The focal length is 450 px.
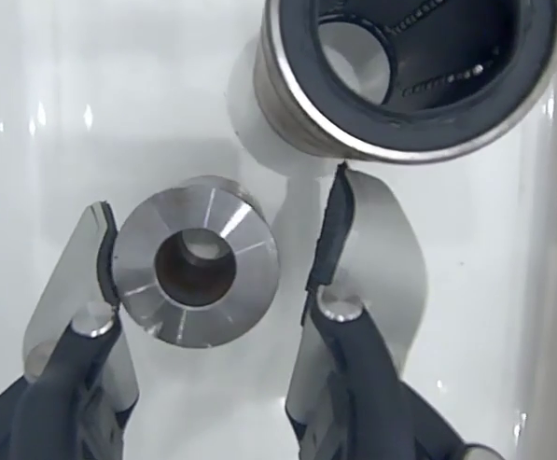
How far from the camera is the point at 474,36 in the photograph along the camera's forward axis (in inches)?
3.47

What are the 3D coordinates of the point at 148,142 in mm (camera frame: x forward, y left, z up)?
(142, 43, 29)

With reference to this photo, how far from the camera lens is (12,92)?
0.135 m

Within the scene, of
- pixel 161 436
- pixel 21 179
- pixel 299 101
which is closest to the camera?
pixel 299 101

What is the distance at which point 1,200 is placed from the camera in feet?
0.461

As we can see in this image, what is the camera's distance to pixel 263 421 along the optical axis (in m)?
0.162

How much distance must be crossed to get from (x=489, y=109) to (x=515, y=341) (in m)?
0.112

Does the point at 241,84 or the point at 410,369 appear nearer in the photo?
the point at 241,84

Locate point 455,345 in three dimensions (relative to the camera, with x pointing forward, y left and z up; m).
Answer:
(0.161, -0.060, -0.039)

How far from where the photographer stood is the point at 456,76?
3.74 inches

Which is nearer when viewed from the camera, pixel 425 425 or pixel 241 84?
pixel 425 425

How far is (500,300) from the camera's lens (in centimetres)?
15.9

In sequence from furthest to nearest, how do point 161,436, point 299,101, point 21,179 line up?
point 161,436 → point 21,179 → point 299,101

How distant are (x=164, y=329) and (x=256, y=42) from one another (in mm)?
93

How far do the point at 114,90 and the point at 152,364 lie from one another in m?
0.094

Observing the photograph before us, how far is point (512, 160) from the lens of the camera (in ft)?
0.495

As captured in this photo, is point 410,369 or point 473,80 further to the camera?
point 410,369

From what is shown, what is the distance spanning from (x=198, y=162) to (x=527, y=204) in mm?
110

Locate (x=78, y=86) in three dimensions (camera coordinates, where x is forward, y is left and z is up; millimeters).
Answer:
(137, 65, 47)

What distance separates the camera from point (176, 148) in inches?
5.62

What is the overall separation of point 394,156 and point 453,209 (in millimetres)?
85

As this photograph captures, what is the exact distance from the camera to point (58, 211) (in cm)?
14.3

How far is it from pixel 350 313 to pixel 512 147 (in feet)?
0.315
